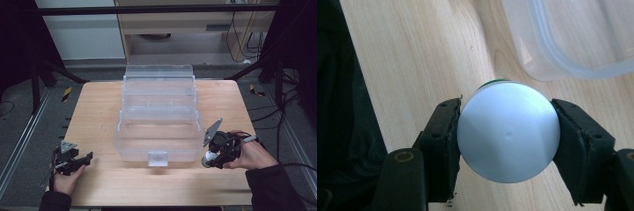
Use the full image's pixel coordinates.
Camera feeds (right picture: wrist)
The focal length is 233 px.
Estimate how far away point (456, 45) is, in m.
0.230
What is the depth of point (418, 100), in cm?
22.9
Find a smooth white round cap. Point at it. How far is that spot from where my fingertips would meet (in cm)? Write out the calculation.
Where the fingertips would meet: pixel (503, 115), depth: about 11.2 cm
Smooth white round cap: pixel (507, 131), depth: about 8.6 cm
Forward = object depth - fingertip depth = 8.6 - 11.2 = -2.6 cm
Right of the fingertips: about -0.1 cm
Down from the fingertips: about 0.4 cm
Straight-line distance = sqrt(forward^2 + right^2 + down^2) = sqrt((-2.6)^2 + (-0.1)^2 + 0.4^2) = 2.6 cm
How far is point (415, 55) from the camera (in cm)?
22.8
